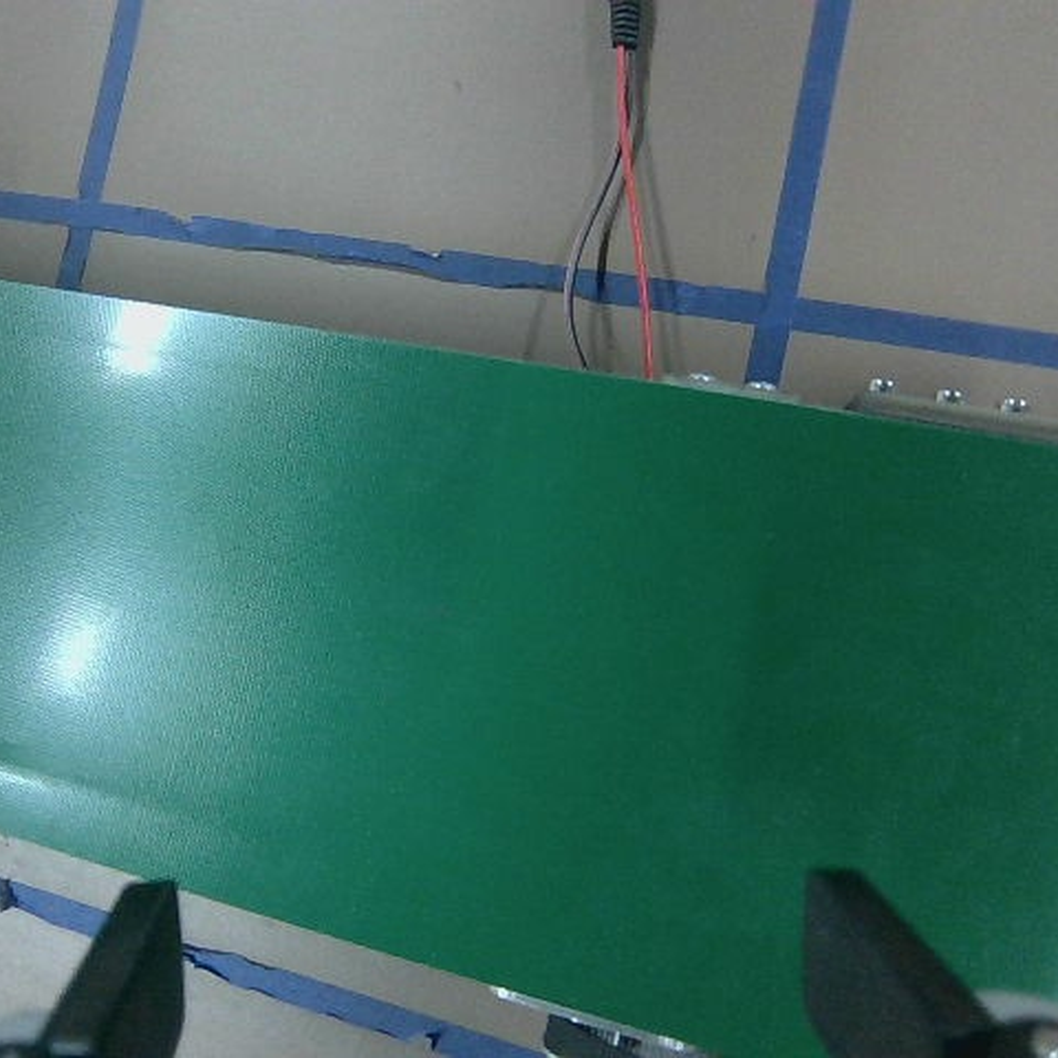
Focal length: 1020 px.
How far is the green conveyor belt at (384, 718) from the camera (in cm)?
25.1
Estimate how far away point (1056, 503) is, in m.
0.221
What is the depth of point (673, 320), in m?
0.312
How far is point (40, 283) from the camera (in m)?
0.365
